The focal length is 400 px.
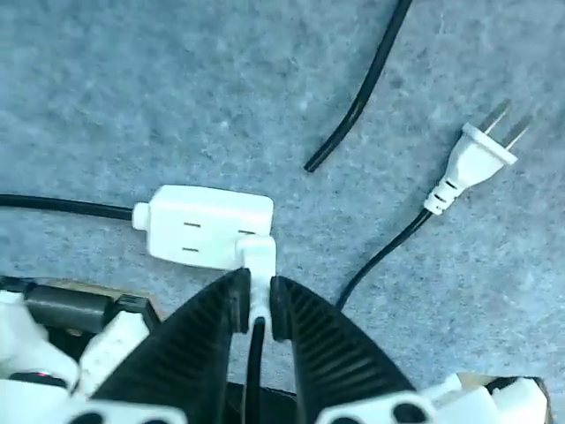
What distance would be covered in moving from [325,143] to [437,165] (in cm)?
5.0

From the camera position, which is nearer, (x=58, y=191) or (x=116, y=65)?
(x=116, y=65)

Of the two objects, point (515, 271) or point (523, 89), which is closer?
point (523, 89)

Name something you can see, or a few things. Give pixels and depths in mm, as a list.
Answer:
- white rectangular outlet block (199, 225): 159 mm
- small white two-prong plug (258, 258): 143 mm

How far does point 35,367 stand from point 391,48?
19.5cm

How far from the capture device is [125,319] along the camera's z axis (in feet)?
0.637

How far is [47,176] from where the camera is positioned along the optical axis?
16.7cm

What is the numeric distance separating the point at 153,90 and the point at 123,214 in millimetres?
55

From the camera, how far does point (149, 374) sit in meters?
0.084

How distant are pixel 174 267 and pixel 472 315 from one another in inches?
6.05

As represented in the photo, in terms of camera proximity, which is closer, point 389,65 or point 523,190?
point 389,65

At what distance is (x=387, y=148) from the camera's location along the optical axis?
6.53 inches

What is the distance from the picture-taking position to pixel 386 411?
2.92 inches

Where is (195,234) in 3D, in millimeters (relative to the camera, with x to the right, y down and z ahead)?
(-39, 9, 161)

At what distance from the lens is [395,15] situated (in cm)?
14.1

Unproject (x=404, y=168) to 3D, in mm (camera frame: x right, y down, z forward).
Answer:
(48, -19, 170)

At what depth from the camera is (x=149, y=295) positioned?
0.640 ft

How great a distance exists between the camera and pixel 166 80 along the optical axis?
15.1 cm
